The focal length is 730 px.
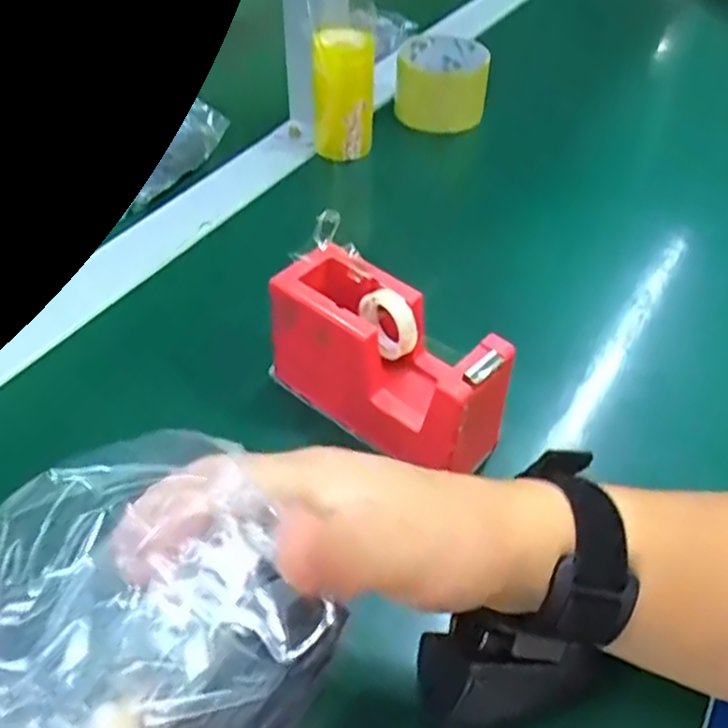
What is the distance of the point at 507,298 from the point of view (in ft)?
5.964

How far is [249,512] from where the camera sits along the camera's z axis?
0.677 ft

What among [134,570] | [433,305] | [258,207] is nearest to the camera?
[134,570]

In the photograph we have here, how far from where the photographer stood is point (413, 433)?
370 mm

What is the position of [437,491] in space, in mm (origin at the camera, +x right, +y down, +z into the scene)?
(23, 40, 225)

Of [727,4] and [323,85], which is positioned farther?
[727,4]

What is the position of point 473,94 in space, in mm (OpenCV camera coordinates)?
(101, -251, 674)

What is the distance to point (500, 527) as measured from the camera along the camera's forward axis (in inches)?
9.14

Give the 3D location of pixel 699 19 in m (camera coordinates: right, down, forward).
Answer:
(0.499, -0.513, 1.079)

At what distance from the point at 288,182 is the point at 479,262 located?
1.143 m

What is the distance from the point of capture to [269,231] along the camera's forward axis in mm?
583

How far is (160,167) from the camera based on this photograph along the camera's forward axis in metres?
0.606

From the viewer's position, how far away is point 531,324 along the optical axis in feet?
5.932

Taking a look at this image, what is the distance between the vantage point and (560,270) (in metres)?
1.681

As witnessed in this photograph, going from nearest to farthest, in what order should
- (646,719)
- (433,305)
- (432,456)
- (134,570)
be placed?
(134,570), (646,719), (432,456), (433,305)

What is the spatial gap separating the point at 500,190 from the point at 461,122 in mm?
922

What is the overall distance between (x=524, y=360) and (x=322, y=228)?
1563mm

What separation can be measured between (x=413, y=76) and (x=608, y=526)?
509mm

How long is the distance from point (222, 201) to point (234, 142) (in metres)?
0.082

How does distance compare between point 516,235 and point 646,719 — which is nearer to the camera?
point 646,719

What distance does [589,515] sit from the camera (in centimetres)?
25.7

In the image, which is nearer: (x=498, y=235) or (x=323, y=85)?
(x=323, y=85)

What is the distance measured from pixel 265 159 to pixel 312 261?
266 mm
